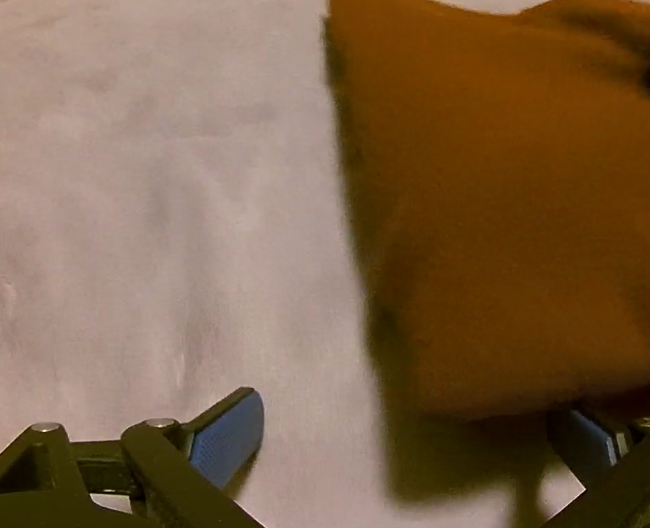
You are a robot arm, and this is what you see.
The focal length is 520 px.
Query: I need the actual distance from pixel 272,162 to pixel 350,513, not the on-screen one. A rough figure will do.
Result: 15 cm
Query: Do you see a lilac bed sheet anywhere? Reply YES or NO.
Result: YES
